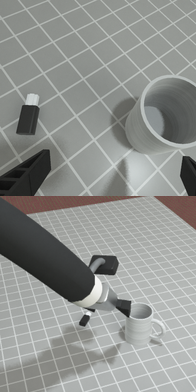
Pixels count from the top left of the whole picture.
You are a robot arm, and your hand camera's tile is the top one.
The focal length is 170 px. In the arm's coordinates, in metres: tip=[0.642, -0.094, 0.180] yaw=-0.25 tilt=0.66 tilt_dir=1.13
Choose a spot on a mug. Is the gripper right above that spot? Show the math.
Mug: at (171, 117)
Where the gripper would land, going straight down: (106, 165)
Gap right in the image: about 0.079 m
Gap up in the image: about 0.060 m
Image right, in the arm's axes = (cos(yaw), sin(yaw)) = (cos(-0.25), sin(-0.25)) = (0.969, -0.247)
Image up, in the arm's axes = (-sin(yaw), cos(yaw)) = (0.247, 0.969)
Move = gap right * image right + gap up * image up = 0.079 * (0.969, -0.247) + 0.060 * (0.247, 0.969) = (0.091, 0.039) m
Target = tip + move = (0.642, -0.094) + (0.091, 0.039) = (0.733, -0.055) m
Length of the move = sqrt(0.091^2 + 0.039^2) = 0.099 m
Lined up (within 0.02 m)? 0.099 >= 0.02, so no
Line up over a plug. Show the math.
Plug: at (29, 116)
Where the gripper would land, going straight down: (106, 165)
Gap right in the image: about -0.093 m
Gap up in the image: about 0.048 m
Image right, in the arm's axes = (cos(yaw), sin(yaw)) = (cos(-0.25), sin(-0.25)) = (0.969, -0.247)
Image up, in the arm's axes = (-sin(yaw), cos(yaw)) = (0.247, 0.969)
Move = gap right * image right + gap up * image up = -0.093 * (0.969, -0.247) + 0.048 * (0.247, 0.969) = (-0.078, 0.069) m
Target = tip + move = (0.642, -0.094) + (-0.078, 0.069) = (0.564, -0.025) m
Length of the move = sqrt((-0.078)^2 + 0.069^2) = 0.104 m
Lined up before the move (within 0.02 m)? 0.104 >= 0.02, so no
